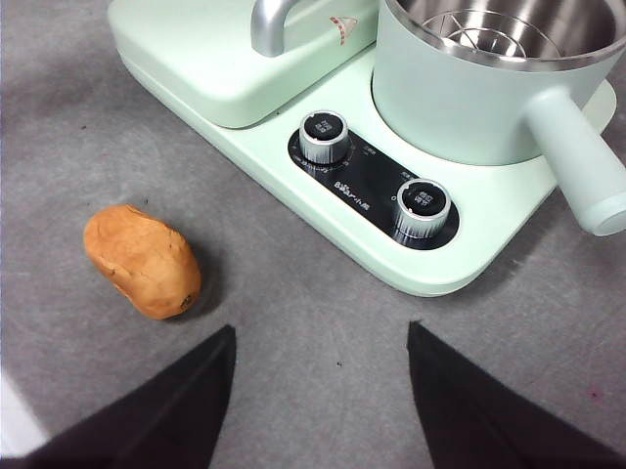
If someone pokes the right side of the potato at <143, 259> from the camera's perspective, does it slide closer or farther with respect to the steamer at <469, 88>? farther
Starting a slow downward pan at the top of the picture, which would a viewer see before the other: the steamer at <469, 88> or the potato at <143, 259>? the steamer
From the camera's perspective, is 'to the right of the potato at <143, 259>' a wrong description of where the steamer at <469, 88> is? no
